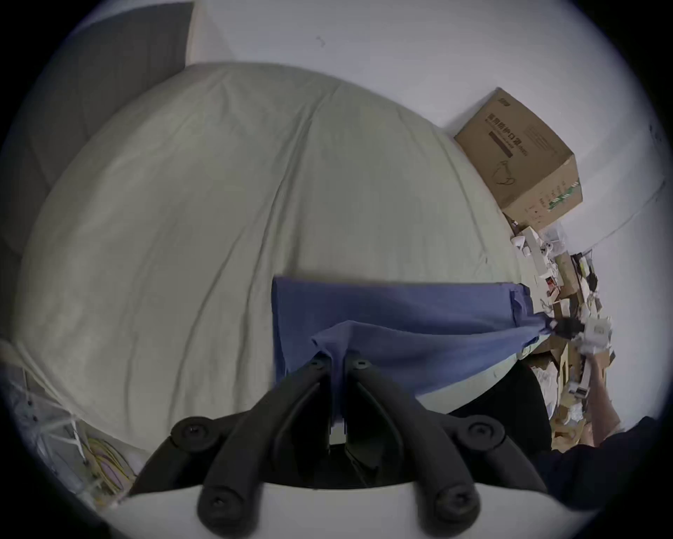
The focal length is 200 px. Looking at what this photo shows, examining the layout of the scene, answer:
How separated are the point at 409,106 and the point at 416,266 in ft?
3.425

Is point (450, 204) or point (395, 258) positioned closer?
point (395, 258)

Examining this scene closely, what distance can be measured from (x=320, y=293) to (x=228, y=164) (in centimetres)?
22.2

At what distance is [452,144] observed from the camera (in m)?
0.792

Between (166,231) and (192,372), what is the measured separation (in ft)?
0.496

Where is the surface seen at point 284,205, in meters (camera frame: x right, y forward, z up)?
(-0.065, 0.234, 0.081)

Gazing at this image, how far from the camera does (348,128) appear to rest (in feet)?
1.270

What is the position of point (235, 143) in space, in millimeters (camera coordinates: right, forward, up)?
(-161, 248, 201)

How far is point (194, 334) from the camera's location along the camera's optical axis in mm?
147

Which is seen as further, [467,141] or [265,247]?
[467,141]

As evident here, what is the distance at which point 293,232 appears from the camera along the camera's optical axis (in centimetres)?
22.3

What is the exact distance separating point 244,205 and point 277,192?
0.047 meters

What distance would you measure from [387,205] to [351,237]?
0.355 feet

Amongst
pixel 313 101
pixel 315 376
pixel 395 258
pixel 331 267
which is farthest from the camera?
pixel 313 101

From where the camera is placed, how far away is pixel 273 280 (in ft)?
0.637

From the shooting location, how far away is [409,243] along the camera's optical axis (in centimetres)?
29.2

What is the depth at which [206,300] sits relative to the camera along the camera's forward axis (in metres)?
0.162

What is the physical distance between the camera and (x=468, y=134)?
83.2 centimetres

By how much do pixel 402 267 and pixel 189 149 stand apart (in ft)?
1.218

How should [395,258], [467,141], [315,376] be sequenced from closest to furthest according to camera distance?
[315,376]
[395,258]
[467,141]

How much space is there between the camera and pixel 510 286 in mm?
392

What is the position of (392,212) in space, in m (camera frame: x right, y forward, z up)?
(0.090, 0.306, 0.094)
